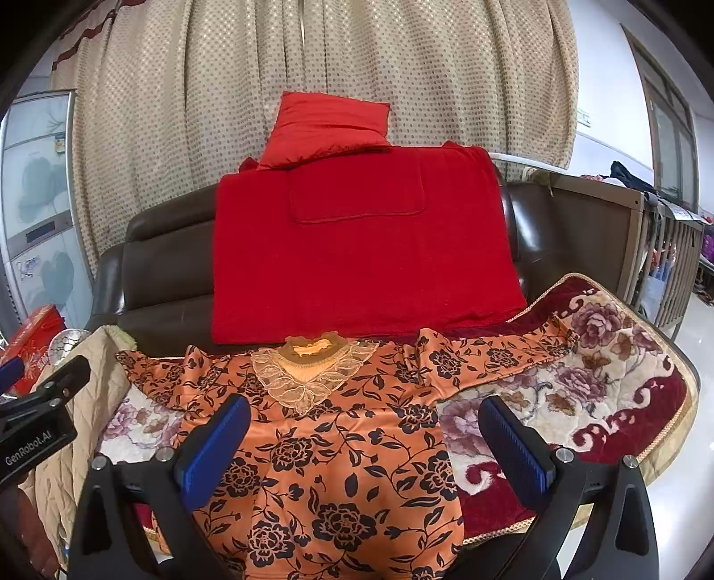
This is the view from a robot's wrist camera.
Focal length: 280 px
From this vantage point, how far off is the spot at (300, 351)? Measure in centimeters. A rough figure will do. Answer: approx. 61 cm
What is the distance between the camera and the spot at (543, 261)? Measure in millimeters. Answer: approx. 777 mm
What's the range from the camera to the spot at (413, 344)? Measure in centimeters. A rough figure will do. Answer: approx. 59 cm
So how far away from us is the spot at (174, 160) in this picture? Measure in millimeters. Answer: approx. 817 mm
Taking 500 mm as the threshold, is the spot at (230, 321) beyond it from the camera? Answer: yes
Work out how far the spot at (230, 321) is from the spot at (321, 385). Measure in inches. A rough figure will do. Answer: approx. 15 in
